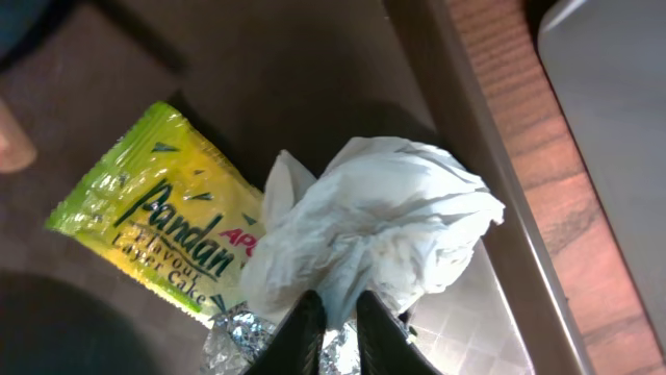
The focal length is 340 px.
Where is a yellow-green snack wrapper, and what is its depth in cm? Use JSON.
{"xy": [160, 208], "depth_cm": 12.0}
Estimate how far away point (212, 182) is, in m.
0.120
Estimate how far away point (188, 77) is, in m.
0.124
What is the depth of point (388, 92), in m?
0.123
